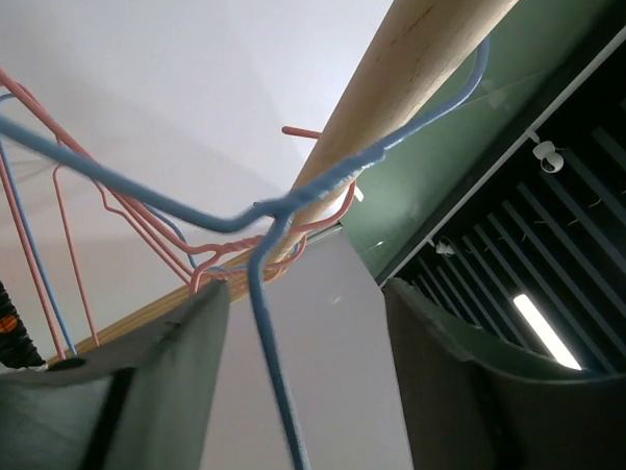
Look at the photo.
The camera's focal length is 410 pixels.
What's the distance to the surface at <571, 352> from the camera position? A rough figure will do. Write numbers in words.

Two hundred eight centimetres

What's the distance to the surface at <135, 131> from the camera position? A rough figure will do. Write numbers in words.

Forty-nine centimetres

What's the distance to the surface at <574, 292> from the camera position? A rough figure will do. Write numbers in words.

One hundred ninety-two centimetres

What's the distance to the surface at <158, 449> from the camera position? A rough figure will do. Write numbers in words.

Eight centimetres

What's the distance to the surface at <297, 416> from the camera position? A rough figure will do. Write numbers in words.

Ninety-eight centimetres

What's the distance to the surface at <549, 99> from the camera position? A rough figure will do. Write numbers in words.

One hundred fifty-three centimetres

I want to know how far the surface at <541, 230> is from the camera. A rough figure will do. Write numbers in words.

One hundred ninety-six centimetres

